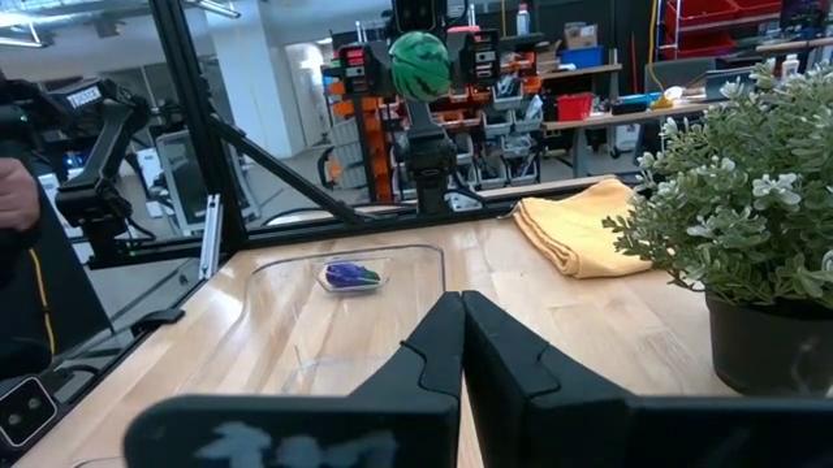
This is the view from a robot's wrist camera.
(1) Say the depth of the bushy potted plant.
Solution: 226mm
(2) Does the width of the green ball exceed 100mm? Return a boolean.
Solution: False
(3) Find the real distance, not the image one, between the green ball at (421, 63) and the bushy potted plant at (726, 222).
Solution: 266mm
